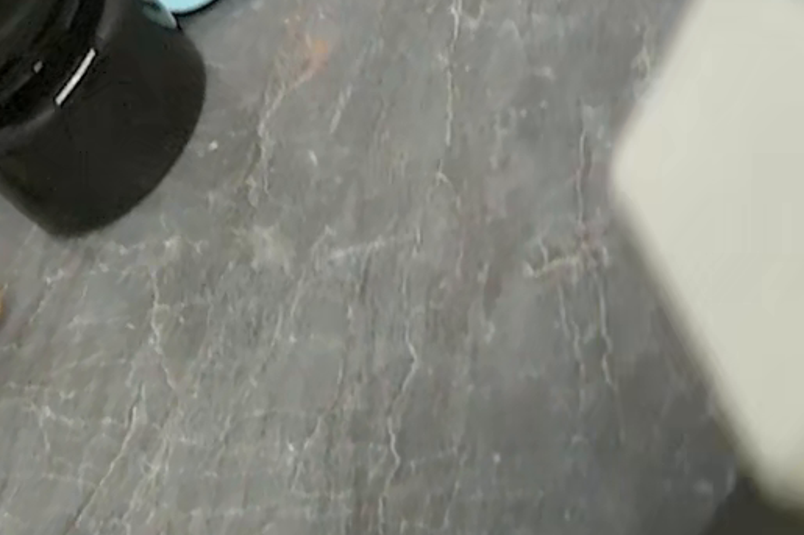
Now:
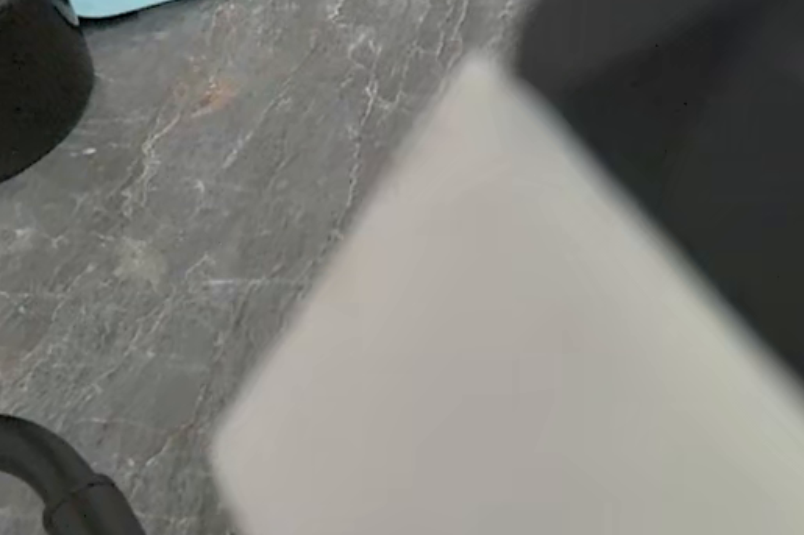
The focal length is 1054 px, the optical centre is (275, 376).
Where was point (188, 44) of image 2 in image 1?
[282, 6]
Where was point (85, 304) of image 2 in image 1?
[231, 302]
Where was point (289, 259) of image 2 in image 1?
[404, 212]
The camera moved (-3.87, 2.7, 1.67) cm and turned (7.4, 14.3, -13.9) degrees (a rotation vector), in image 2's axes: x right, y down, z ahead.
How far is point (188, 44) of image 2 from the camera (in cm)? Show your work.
Same point in image 1: (282, 6)
Lens distortion: small, but non-square pixels can throw off triangulation
Estimated depth ≈ 38.3 cm
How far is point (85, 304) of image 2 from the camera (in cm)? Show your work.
Same point in image 1: (231, 302)
Lens distortion: small
With the camera's turn undone = (231, 302) rotated by (-7.4, -14.3, 13.9) degrees = (-35, 396)
Parallax in x = -35 - 85 = -120 px
Pixels from centre = -35 - 275 = -310 px
Depth = (focal length · move right - pixels from centre · move ahead) / parallax = (1054 · (-3.87) - (-310) · 1.67) / (-120) = (-4078.98 - (-517.7)) / (-120) = -3561.28 / (-120) = 29.7 cm
